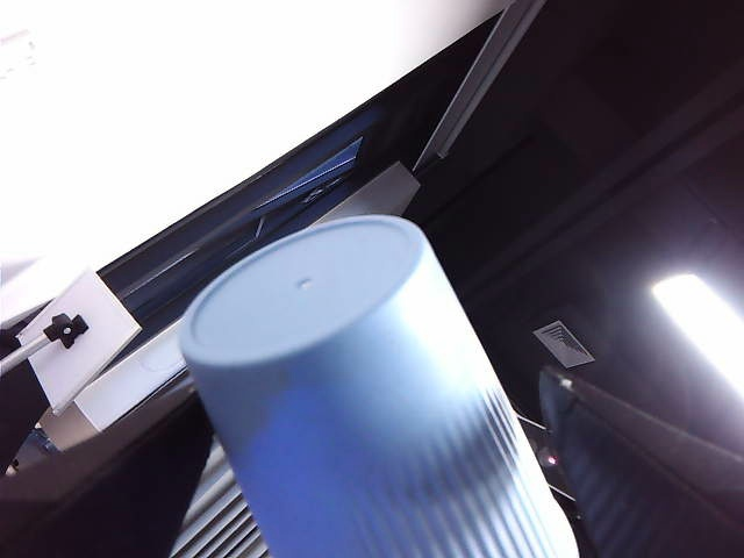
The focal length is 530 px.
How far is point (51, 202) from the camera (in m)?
1.023
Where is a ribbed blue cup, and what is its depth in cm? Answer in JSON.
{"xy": [350, 396], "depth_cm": 9.3}
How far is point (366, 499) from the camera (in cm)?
9.7
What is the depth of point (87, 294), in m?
1.021
